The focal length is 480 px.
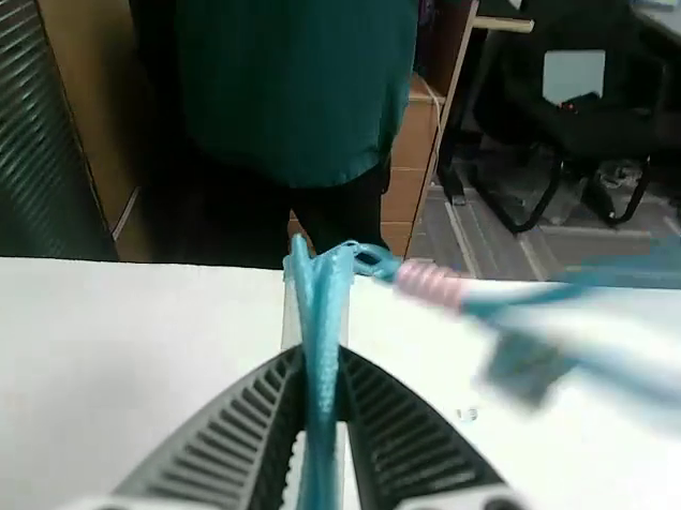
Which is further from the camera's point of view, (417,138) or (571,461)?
(417,138)

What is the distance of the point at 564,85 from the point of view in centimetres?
181.9

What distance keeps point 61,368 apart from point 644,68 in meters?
2.076

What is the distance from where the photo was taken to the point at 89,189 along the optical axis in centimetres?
99.9

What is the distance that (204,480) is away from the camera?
84 mm

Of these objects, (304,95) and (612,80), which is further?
(612,80)

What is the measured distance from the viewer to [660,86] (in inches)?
68.59

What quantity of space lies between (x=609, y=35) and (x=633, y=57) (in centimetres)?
13.4

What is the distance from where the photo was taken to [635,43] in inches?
69.67

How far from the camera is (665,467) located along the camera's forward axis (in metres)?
0.384

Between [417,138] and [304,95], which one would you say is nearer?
[304,95]

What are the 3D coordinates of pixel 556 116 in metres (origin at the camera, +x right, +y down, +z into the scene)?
(0.715, -0.461, 1.615)

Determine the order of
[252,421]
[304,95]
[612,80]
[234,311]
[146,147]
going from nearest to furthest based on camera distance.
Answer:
1. [252,421]
2. [234,311]
3. [304,95]
4. [146,147]
5. [612,80]

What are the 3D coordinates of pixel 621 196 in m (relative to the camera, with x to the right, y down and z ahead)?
(1.082, -0.225, 1.875)

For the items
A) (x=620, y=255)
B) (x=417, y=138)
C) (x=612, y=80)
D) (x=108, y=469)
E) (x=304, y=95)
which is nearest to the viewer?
(x=108, y=469)

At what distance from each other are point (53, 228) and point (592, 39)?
181.7cm

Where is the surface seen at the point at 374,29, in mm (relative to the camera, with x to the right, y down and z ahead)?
(49, -324, 699)

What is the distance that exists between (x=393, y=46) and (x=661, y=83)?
1.507 meters

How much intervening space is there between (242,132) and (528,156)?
1565mm

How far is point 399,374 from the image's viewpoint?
431 mm

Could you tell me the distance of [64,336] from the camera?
1.418 ft

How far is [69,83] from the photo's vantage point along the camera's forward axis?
905 mm

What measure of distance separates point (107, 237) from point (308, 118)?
1.966ft
